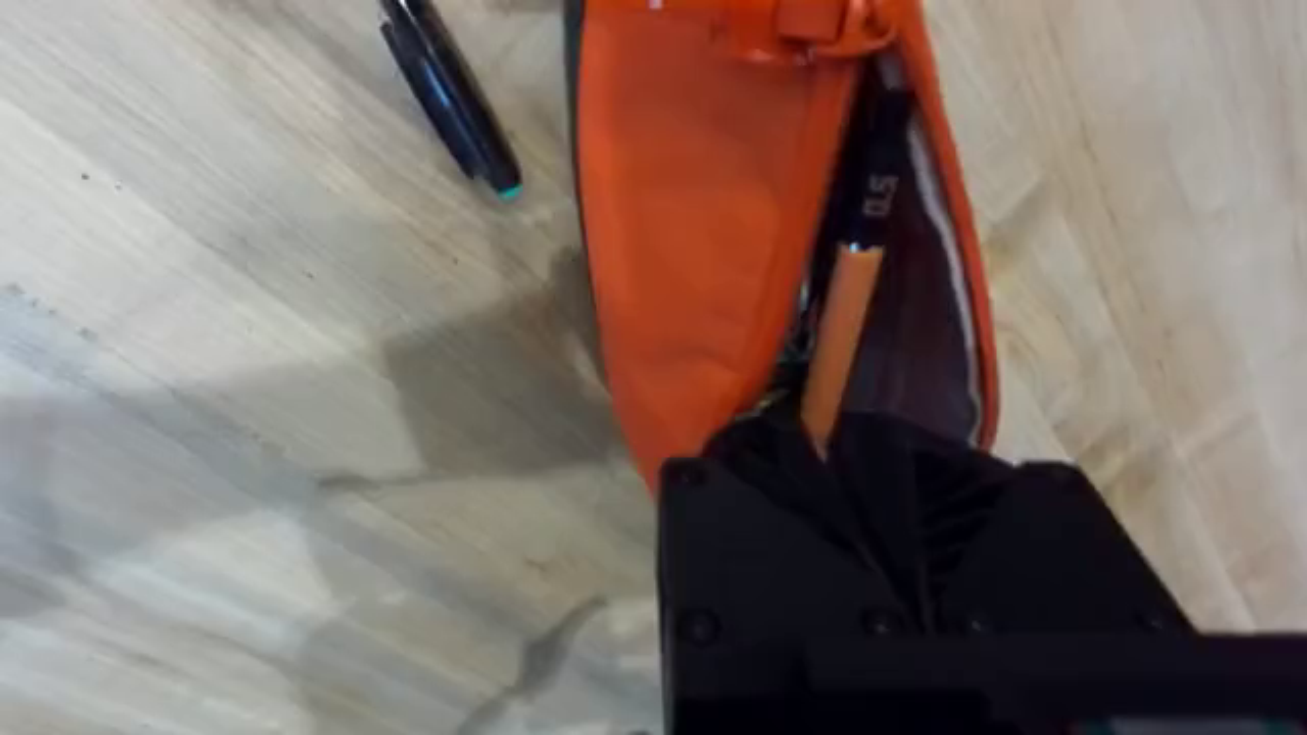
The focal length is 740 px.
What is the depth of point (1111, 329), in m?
0.331
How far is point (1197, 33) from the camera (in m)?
0.268
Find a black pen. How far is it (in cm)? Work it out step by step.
Pixel: (438, 74)
Edge pixels: (425, 111), (475, 83)
Span in the image = √((475 − 425)² + (111 − 83)²) = 57 px
Real span ≈ 1.6 cm
Depth = focal length × real span / span in the image = 740 × 1.6 / 57 = 20.8 cm
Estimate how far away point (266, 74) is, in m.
0.206
